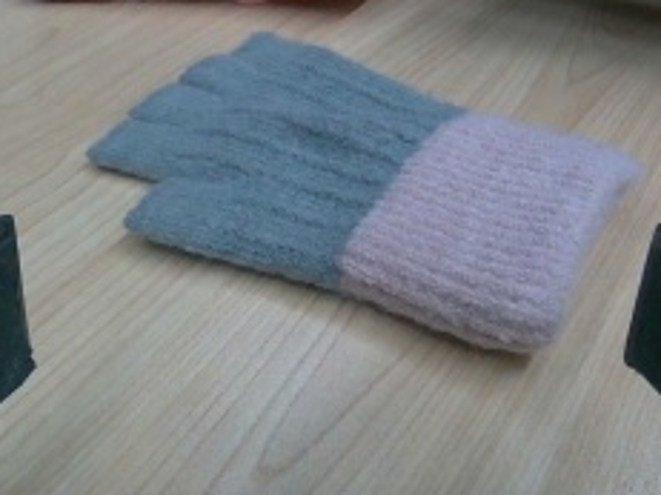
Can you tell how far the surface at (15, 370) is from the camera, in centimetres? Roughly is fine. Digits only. 9
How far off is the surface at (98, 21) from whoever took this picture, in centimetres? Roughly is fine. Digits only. 29
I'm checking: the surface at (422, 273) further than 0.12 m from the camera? Yes
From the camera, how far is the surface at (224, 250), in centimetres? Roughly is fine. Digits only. 17
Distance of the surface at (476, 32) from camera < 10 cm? No
